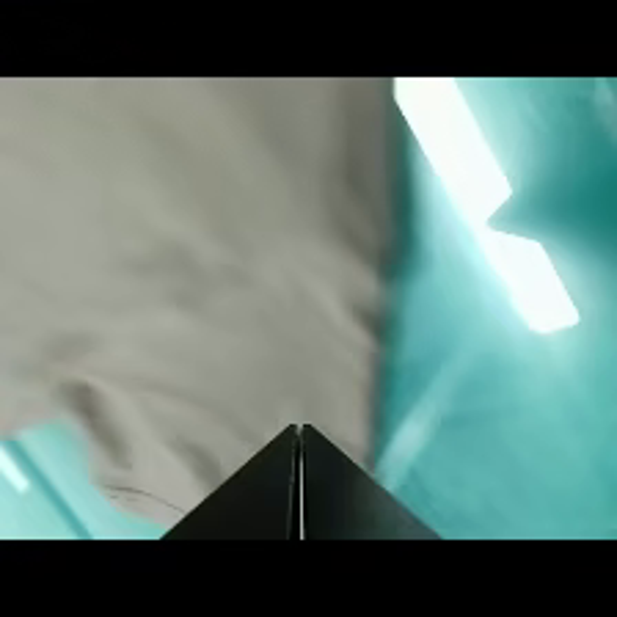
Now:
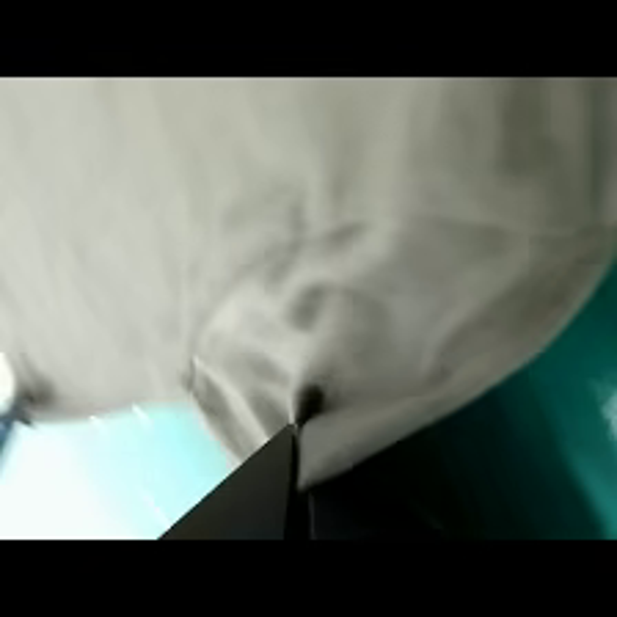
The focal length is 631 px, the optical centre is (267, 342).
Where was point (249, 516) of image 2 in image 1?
on the gripper
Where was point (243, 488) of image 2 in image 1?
on the gripper
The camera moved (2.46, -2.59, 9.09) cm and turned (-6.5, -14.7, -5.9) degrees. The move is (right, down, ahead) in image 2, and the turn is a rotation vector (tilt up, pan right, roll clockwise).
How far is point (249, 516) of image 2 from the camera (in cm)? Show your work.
In image 1: it moves with the camera, so can't triangulate
Depth by eye ≈ 11.2 cm
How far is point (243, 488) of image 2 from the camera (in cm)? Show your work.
In image 1: it moves with the camera, so can't triangulate
Depth by eye ≈ 12.3 cm
